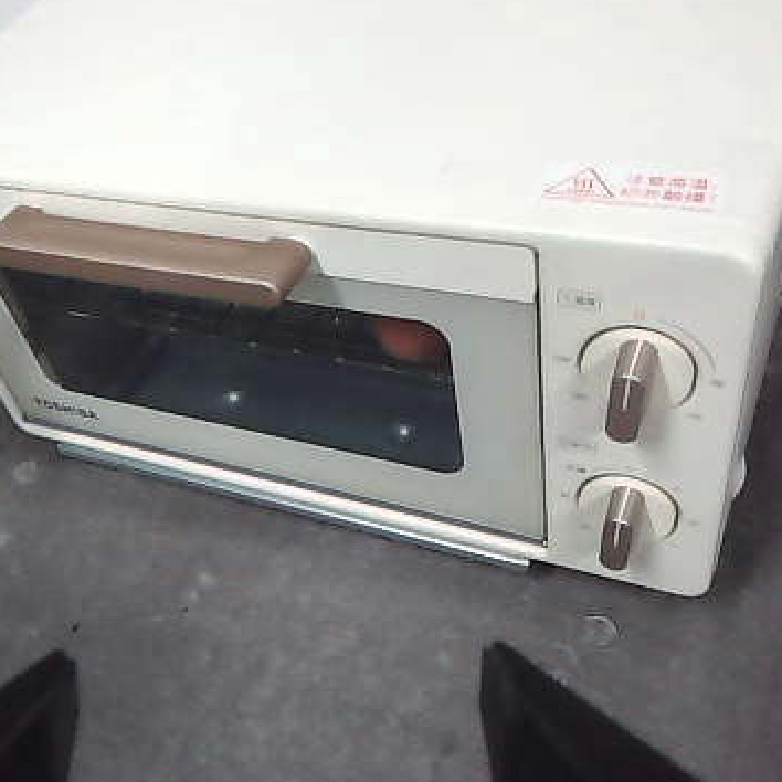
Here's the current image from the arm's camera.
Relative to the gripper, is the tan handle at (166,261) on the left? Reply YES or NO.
YES.

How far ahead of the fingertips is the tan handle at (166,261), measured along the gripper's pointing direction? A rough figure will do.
10 in.

